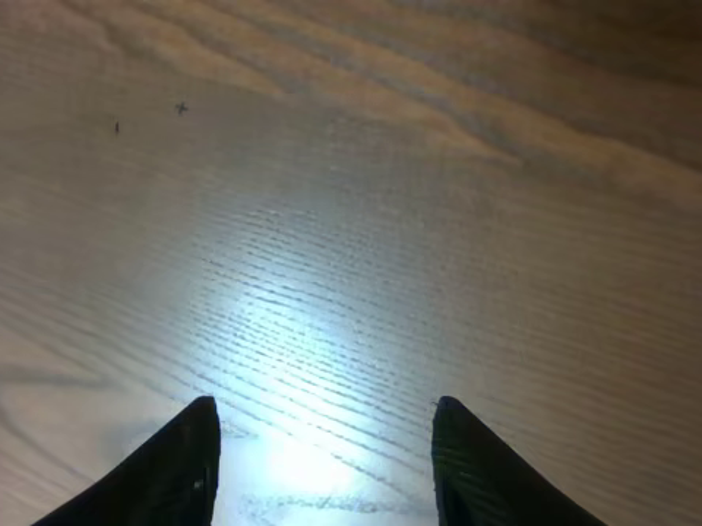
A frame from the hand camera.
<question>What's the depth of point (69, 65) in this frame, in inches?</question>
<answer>9.2 in</answer>
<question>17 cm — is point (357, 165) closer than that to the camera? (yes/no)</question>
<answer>No</answer>
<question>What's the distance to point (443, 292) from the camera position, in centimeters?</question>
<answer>22.8 cm</answer>
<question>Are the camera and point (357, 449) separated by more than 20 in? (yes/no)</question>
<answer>No</answer>
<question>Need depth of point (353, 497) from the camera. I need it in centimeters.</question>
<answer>26.0 cm</answer>
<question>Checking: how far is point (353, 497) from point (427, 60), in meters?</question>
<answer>0.226 m</answer>
